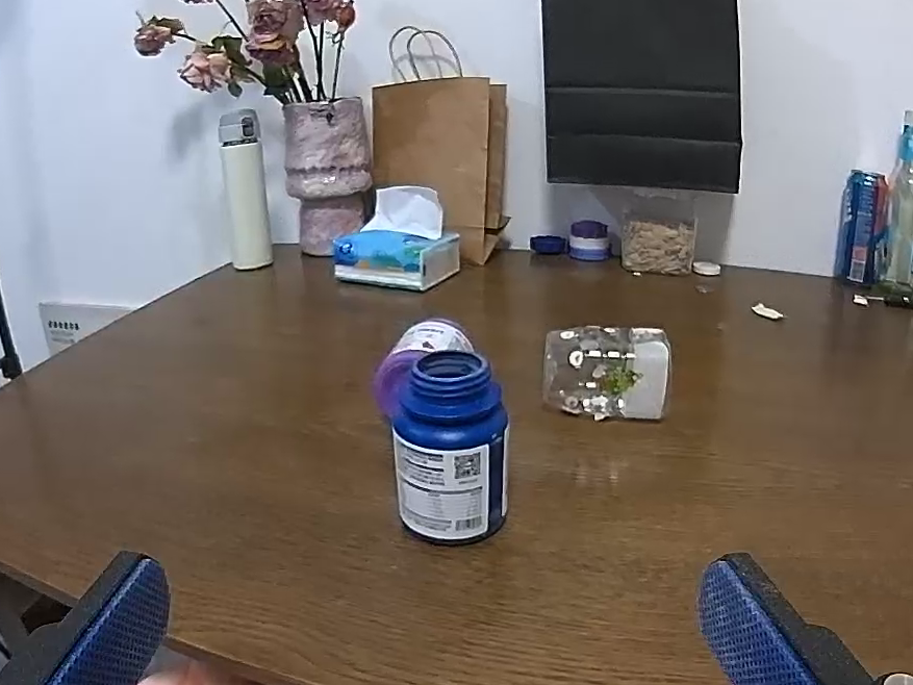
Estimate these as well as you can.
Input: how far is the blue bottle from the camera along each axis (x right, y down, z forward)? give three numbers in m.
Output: [0.009, 0.026, 0.320]
